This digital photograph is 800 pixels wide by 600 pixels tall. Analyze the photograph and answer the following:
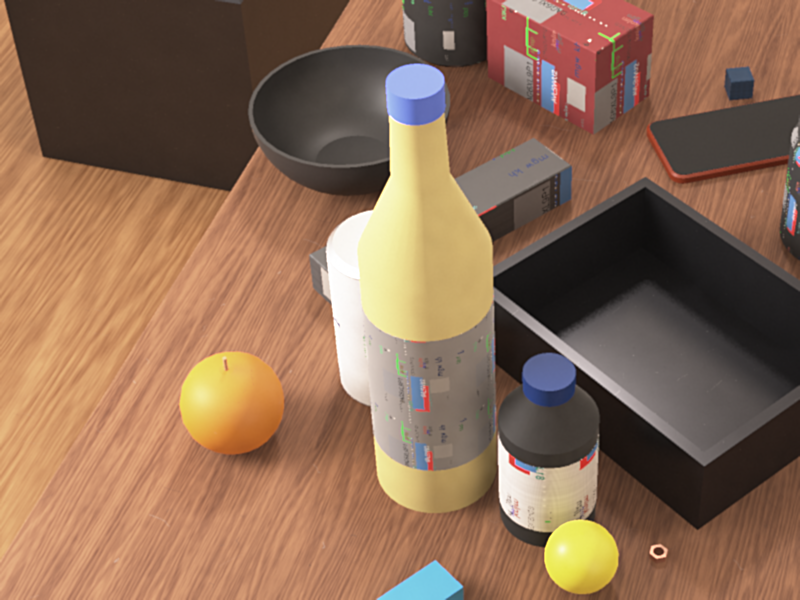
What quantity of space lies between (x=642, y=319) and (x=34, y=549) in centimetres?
43.0

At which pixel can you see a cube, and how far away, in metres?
(739,83), 1.338 metres

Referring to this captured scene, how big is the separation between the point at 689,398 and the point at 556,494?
0.16m

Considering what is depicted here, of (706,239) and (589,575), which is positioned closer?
(589,575)

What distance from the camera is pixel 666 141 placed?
130.3cm

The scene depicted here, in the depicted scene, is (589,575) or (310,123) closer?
(589,575)

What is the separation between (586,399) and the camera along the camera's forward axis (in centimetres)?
99.6

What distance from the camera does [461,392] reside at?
995 millimetres

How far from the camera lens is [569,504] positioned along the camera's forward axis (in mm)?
1015

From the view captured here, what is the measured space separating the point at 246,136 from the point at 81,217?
1.002 ft

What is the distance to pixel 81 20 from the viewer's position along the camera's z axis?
2622 millimetres

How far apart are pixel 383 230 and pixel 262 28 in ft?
5.62

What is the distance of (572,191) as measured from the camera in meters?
1.28

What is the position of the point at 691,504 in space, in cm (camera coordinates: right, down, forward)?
(17.5, 12.3, 103.4)

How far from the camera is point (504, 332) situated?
1.12 meters

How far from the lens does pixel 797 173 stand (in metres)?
1.16

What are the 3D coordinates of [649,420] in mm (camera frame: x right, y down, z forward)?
(150, 72, 1031)

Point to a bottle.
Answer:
(428, 314)

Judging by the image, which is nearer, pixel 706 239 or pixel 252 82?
pixel 706 239
